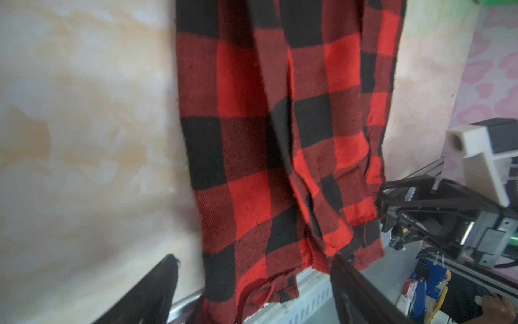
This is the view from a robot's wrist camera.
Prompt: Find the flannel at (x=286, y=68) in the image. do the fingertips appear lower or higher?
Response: lower

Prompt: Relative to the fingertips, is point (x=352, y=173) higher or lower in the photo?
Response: higher

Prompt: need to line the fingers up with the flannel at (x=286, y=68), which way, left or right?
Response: right

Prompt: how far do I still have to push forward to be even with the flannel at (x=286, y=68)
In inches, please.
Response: 2.9

